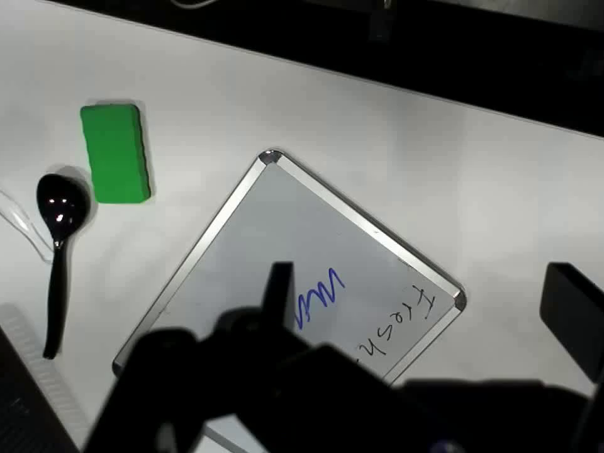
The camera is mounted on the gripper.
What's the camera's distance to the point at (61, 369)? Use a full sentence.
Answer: The point at (61, 369) sits 62 centimeters from the camera.
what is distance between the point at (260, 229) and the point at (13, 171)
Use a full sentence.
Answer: Taking depth into account, the point at (260, 229) and the point at (13, 171) are 29 centimeters apart.
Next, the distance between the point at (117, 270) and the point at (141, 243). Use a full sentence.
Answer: The distance separating the point at (117, 270) and the point at (141, 243) is roughly 5 centimeters.
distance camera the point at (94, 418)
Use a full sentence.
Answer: Relative to the camera, the point at (94, 418) sits at a depth of 64 centimeters.
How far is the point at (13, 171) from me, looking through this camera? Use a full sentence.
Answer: In this image, the depth of the point at (13, 171) is roughly 54 centimeters.
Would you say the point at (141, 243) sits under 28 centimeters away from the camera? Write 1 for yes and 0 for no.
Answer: 0
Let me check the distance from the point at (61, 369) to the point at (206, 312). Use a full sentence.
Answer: The distance from the point at (61, 369) to the point at (206, 312) is 22 centimeters.
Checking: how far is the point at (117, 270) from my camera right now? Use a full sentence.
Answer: The z-distance from the camera to the point at (117, 270) is 56 centimeters.
